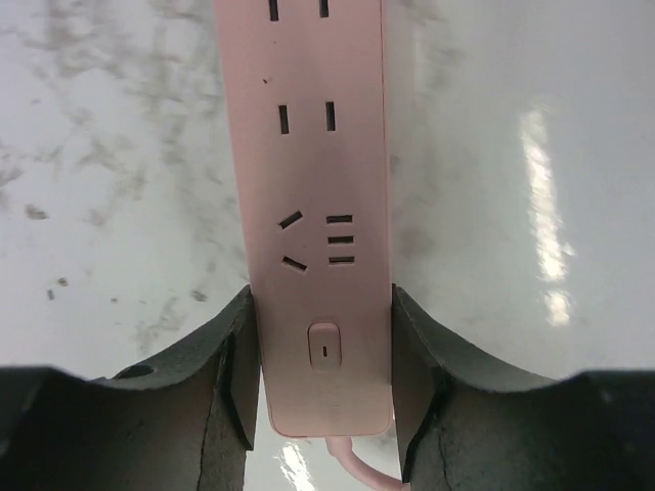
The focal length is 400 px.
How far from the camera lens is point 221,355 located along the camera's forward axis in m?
0.088

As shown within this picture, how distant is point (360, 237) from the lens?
11.8cm

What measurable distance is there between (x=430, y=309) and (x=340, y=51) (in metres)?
0.098

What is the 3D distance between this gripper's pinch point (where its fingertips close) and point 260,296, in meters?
0.030

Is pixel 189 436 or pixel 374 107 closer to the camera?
pixel 189 436

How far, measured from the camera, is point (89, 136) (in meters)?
0.159

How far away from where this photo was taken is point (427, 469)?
83mm

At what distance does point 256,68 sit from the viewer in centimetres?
10.6

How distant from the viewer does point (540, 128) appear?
12.7 centimetres

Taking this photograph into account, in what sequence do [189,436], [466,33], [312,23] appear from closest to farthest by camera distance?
[189,436] < [312,23] < [466,33]

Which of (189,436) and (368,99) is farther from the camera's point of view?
(368,99)

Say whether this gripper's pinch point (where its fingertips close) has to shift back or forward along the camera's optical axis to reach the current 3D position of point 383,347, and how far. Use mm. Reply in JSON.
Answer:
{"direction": "back", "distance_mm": 21}

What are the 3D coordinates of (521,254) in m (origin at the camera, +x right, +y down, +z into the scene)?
(0.066, 0.003, 0.141)

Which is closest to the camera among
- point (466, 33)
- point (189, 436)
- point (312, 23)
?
point (189, 436)

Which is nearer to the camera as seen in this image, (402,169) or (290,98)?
(290,98)

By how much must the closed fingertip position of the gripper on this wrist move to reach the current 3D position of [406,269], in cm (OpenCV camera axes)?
(2.9, -1.0, 0.2)

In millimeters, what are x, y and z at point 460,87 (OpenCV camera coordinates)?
(40, -51, 128)

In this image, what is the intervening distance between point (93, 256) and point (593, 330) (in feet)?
0.679

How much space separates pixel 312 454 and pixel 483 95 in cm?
17.2

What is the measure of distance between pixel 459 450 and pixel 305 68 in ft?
0.309

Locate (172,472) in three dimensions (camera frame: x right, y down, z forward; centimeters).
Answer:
(-2.5, 3.5, 6.2)

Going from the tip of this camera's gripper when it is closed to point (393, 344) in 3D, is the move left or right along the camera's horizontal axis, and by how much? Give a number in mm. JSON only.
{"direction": "right", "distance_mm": 20}

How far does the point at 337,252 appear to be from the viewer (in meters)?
0.120

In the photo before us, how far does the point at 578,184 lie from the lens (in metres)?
0.130

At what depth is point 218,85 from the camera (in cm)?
14.2

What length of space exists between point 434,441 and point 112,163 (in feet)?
0.510

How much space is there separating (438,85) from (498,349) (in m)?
0.100
